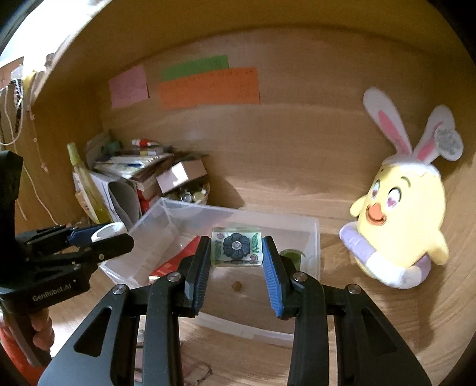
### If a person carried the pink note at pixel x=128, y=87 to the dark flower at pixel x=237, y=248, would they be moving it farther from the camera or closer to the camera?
closer

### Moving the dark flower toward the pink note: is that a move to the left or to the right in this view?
left

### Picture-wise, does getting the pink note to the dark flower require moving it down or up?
down

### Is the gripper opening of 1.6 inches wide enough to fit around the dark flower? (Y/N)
Y

